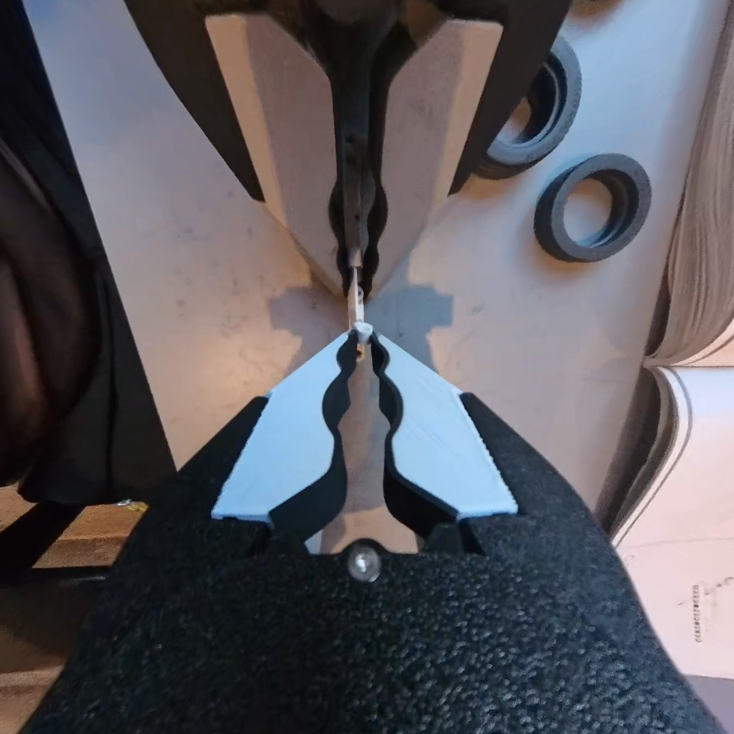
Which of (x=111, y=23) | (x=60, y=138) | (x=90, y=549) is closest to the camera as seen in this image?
(x=111, y=23)

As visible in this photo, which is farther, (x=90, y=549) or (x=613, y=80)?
(x=90, y=549)

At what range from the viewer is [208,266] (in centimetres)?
15.6

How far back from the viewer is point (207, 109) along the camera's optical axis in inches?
2.97

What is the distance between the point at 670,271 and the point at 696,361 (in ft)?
0.148

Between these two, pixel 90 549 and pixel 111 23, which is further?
pixel 90 549

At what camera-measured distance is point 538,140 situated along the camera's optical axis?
120 mm

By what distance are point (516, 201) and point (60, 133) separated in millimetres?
304

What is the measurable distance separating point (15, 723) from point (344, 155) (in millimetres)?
2611

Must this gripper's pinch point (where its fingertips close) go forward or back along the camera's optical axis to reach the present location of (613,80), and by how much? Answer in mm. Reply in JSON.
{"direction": "back", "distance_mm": 22}

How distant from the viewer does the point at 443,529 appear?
2.37 inches

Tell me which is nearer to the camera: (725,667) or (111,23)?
(111,23)

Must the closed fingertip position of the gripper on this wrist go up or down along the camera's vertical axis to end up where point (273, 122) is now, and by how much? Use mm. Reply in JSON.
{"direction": "up", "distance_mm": 49}

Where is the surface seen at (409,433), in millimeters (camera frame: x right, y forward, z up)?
(11, 83, -18)

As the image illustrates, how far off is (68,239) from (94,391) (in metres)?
0.124

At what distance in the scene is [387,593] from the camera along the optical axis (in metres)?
0.048

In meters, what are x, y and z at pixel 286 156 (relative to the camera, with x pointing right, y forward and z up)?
(-0.023, 0.086, 0.059)

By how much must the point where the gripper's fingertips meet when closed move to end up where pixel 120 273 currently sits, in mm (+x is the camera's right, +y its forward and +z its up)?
(-126, 5, 34)

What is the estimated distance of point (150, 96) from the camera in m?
0.134

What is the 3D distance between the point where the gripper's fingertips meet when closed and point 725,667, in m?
0.385

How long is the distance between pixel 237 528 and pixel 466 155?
0.374 ft

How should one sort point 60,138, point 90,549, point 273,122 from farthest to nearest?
point 90,549 > point 60,138 > point 273,122

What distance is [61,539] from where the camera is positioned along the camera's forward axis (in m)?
1.106

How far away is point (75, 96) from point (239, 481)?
185 millimetres

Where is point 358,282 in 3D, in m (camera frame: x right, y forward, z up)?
(-0.004, 0.141, 0.039)

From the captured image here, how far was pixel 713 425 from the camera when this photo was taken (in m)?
0.150

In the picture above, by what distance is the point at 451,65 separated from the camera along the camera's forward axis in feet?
0.240
